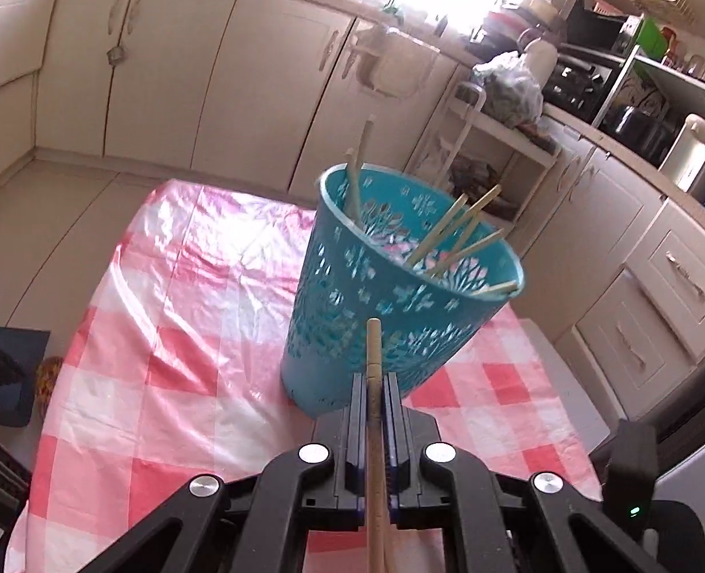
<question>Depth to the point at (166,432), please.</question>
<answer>Somewhere near 7.6in.</answer>
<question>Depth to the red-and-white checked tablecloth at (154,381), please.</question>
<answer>Somewhere near 8.5in.</answer>
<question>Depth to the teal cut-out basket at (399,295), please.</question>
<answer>Somewhere near 6.2in.</answer>
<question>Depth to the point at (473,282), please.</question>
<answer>Somewhere near 9.6in.</answer>
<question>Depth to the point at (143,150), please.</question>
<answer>Somewhere near 40.3in.</answer>
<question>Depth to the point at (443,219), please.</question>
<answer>Somewhere near 9.5in.</answer>
